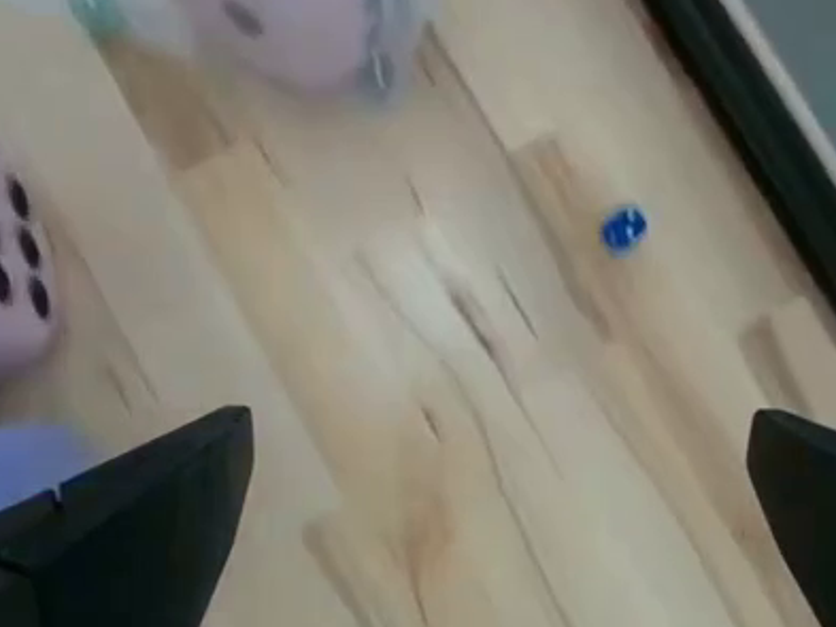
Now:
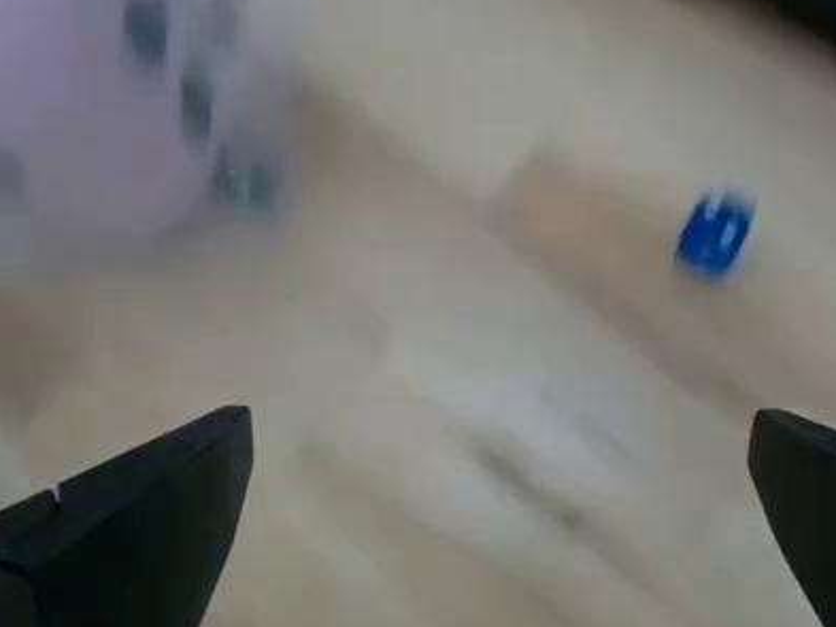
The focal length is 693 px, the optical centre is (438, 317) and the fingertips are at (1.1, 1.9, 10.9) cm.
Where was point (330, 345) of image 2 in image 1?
[392, 203]
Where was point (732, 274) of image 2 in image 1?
[624, 255]
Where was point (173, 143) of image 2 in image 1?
[349, 30]
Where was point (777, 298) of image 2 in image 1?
[642, 278]
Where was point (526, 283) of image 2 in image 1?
[516, 213]
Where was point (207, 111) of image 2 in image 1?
[380, 16]
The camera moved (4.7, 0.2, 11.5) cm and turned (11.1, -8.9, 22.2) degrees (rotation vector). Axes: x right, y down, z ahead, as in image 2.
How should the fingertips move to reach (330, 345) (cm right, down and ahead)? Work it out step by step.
Same point in image 1: (392, 203)
Lens distortion: small
Corrected for the turn = (392, 203) rotated by (-11.1, 8.9, -22.2) degrees = (484, 340)
Parallax in x = 484 - 330 = 154 px
Pixels from centre = 484 - 438 = 46 px
Depth = (focal length * move right - pixels from centre * move ahead) / parallax = (693 * 4.7 - 46 * 11.5) / 154 = (3257.1 - 529) / 154 = 2728.1 / 154 = 17.7 cm
Right of the camera = (x - centre x) * depth / focal length = (330 - 438) * 17.7 / 693 = -2.8 cm
Down from the camera = (y - centre y) * depth / focal length = (345 - 317) * 17.7 / 693 = 0.7 cm
From the fingertips = (right, down, depth) - fingertips = (-2.8, 0.7, 17.7) - (1.1, 1.9, 10.9) = (-3.9, -1.2, 6.8) cm
Between the fingers? no
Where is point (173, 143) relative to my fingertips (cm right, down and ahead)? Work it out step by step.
Same point in image 1: (349, 30)
Lens distortion: small
Corrected for the turn = (349, 30) rotated by (-11.1, 8.9, -22.2) degrees = (387, 208)
Parallax in x = 387 - 173 = 214 px
Pixels from centre = 387 - 438 = -51 px
Depth = (focal length * move right - pixels from centre * move ahead) / parallax = (693 * 4.7 - (-51) * 11.5) / 214 = (3257.1 - (-586.5)) / 214 = 3843.6 / 214 = 18.0 cm
Right of the camera = (x - centre x) * depth / focal length = (173 - 438) * 18.0 / 693 = -6.9 cm
Down from the camera = (y - centre y) * depth / focal length = (143 - 317) * 18.0 / 693 = -4.5 cm
From the fingertips = (right, down, depth) - fingertips = (-6.9, -4.5, 18.0) - (1.1, 1.9, 10.9) = (-8.0, -6.4, 7.1) cm
Between the fingers? no
